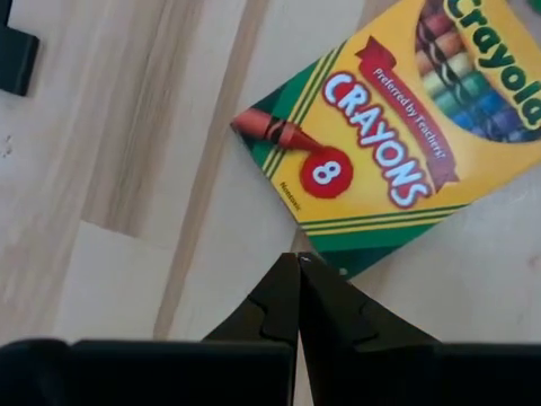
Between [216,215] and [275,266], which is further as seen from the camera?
[216,215]

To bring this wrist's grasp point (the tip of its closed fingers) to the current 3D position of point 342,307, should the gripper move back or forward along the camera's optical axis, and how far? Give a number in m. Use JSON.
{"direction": "back", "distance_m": 0.040}

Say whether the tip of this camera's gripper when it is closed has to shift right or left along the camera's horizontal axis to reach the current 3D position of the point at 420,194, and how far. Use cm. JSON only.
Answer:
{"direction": "right", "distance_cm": 4.3}

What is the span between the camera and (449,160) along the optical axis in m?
0.122

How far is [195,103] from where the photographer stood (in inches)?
5.68

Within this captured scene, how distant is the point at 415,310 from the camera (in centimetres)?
13.7

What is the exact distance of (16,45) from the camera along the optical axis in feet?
0.480

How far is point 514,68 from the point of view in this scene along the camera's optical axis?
0.120m

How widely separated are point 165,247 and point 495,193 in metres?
0.127

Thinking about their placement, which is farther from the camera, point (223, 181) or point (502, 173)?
point (223, 181)

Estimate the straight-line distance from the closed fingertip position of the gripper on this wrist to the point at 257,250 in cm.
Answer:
3.6

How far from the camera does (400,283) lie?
0.138 m

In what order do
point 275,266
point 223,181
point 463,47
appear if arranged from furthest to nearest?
point 223,181 → point 463,47 → point 275,266

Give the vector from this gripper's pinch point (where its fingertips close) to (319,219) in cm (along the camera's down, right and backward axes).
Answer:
(-1.4, 0.9, -1.9)

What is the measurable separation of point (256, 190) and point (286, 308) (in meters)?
0.079

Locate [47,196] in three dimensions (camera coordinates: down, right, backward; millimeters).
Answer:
(-3, -96, -153)

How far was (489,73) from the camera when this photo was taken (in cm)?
12.0

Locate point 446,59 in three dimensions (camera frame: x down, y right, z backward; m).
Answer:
(-0.047, 0.058, -0.121)

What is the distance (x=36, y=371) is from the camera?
0.111 feet

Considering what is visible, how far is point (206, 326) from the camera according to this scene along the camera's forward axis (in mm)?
147

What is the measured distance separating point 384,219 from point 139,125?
0.335 feet

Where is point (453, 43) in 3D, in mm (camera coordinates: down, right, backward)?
(-52, 60, -121)

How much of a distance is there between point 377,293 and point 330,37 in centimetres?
9.8

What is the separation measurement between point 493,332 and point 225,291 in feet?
0.331

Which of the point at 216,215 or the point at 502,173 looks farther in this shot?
the point at 216,215

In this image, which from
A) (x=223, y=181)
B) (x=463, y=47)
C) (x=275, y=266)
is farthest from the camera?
(x=223, y=181)

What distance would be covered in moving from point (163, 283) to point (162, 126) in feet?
0.209
